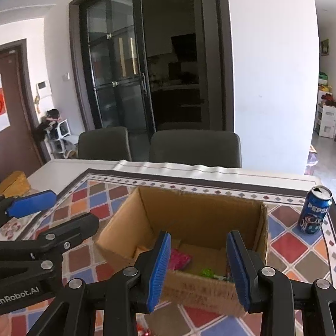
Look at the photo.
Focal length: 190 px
Q: depth of the blue Pepsi can located at (315, 210)
A: 11.7 in.
Q: depth of the spot at (266, 269)
A: 2.6 in.
Q: depth of the spot at (80, 212)
A: 21.9 in.
